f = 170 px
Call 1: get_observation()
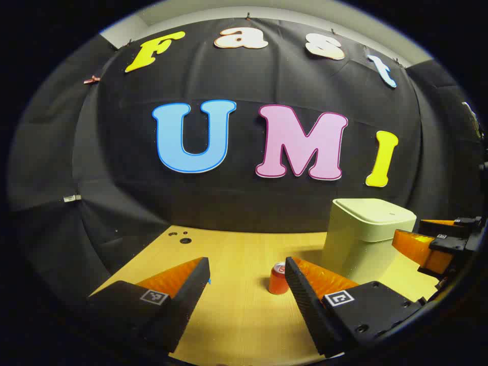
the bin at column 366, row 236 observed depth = 24.1 centimetres
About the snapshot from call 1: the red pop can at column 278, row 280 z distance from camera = 33.7 centimetres
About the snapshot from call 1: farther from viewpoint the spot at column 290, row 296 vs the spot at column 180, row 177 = the spot at column 180, row 177
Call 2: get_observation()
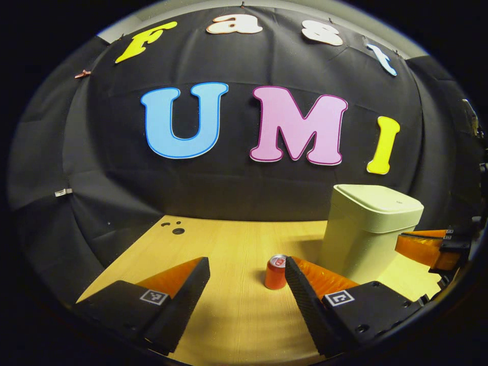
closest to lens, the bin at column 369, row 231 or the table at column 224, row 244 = the bin
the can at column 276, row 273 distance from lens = 31.3 centimetres
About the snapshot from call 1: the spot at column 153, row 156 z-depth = 59.1 centimetres
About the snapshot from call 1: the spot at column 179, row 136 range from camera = 56.4 centimetres
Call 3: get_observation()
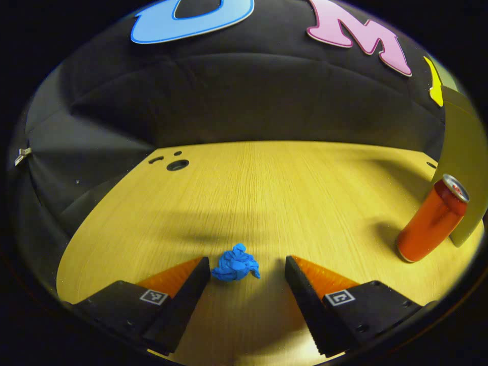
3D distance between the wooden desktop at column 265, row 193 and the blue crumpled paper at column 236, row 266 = 14.0 centimetres
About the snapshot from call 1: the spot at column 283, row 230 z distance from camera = 70.4 centimetres
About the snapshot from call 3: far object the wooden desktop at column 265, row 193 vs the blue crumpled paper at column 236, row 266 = the wooden desktop
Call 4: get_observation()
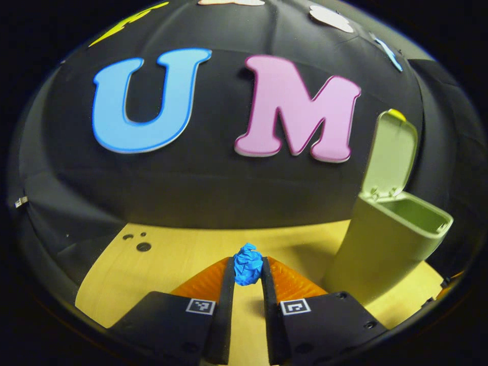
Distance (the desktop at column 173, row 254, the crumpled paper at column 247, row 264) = 41.1 centimetres
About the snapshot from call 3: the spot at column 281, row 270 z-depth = 13.8 centimetres
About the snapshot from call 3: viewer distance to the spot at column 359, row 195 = 22.3 centimetres
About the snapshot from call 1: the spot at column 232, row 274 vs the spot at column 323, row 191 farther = the spot at column 323, row 191
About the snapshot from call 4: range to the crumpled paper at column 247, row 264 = 11.7 centimetres
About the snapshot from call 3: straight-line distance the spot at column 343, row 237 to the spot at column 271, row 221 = 9.7 centimetres
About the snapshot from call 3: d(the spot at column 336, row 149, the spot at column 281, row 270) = 37.0 centimetres
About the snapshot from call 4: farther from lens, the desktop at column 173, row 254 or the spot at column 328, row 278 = the desktop at column 173, row 254
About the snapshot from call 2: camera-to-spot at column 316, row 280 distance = 9.3 centimetres
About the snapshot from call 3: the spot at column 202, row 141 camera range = 42.9 centimetres
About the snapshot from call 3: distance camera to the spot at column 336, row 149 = 37.2 centimetres
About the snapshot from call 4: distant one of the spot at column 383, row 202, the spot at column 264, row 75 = the spot at column 264, row 75
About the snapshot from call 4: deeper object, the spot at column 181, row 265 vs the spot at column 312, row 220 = the spot at column 312, row 220
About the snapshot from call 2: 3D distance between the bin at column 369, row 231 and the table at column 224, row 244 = 47.6 centimetres
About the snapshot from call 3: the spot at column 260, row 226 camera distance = 19.0 centimetres
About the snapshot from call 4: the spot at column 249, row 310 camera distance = 25.5 centimetres
